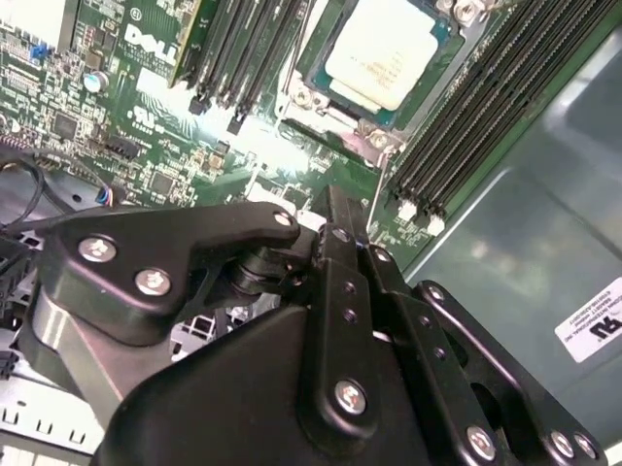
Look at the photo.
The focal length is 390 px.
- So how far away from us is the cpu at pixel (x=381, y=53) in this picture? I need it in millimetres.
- 182 mm
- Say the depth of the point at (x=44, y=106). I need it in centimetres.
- 20.6 cm
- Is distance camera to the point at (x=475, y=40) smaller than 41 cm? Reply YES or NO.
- YES
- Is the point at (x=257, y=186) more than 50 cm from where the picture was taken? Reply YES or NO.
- NO
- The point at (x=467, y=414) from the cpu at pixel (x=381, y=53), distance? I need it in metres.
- 0.161 m
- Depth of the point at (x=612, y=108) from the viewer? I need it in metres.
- 0.170 m
